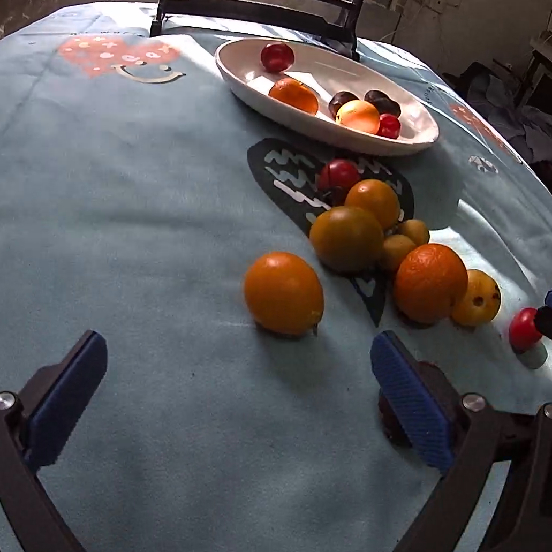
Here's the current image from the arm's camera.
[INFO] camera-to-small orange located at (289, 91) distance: 25 centimeters
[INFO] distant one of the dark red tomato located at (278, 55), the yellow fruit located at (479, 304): the dark red tomato
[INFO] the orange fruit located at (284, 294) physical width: 4 centimeters
